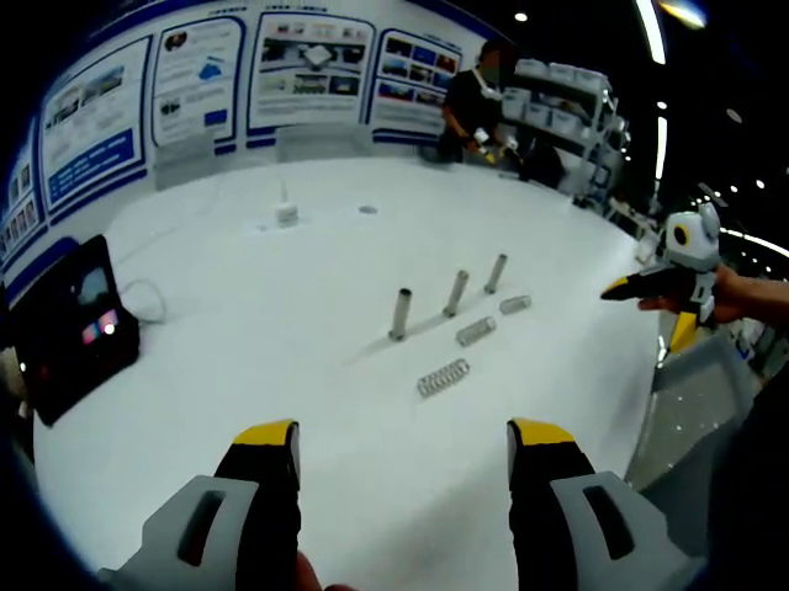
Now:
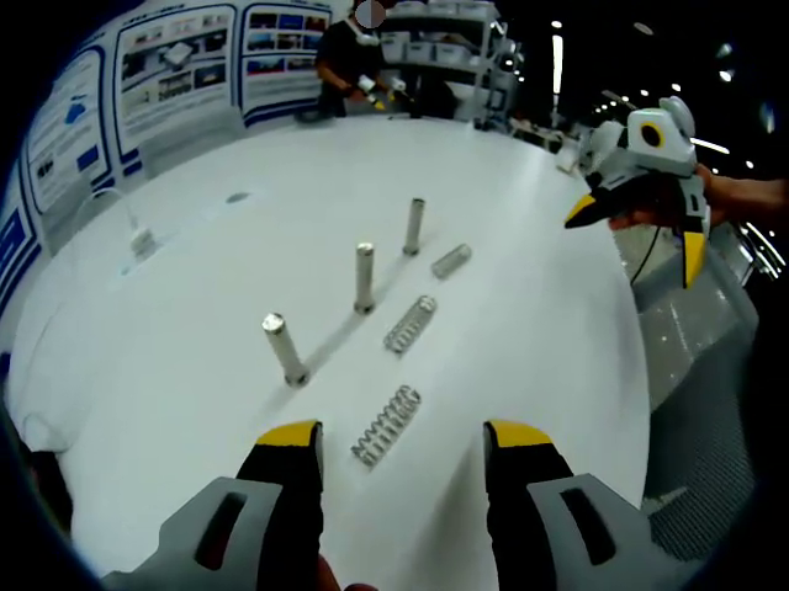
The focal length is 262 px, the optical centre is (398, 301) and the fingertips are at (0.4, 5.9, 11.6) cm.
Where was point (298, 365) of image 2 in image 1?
[402, 327]
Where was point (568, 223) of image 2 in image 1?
[604, 295]
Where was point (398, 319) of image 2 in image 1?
[470, 324]
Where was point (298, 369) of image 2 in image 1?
[401, 331]
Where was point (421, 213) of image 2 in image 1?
[502, 265]
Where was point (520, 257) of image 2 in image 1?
[568, 318]
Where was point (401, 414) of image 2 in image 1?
[453, 375]
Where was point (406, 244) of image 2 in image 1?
[487, 284]
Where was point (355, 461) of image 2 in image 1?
[416, 391]
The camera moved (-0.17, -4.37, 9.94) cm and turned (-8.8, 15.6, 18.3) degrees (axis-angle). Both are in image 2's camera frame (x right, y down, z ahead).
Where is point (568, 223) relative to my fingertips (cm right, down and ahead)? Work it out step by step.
In image 1: (604, 295)
Lens distortion: too large to triangulate
Estimated depth ~ 21.9 cm
Right of the camera ~ 17.5 cm
Down from the camera ~ -8.0 cm
From the fingertips = (right, down, depth) - fingertips = (17.5, -8.0, 21.9) - (0.4, 5.9, 11.6) = (17.1, -13.9, 10.3) cm
Between the fingers? no
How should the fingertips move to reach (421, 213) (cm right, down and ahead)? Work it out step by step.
In image 1: (502, 265)
Lens distortion: too large to triangulate
Estimated depth ~ 22.6 cm
Right of the camera ~ 2.0 cm
Down from the camera ~ -7.9 cm
From the fingertips = (right, down, depth) - fingertips = (2.0, -7.9, 22.6) - (0.4, 5.9, 11.6) = (1.6, -13.8, 11.0) cm
Between the fingers? no
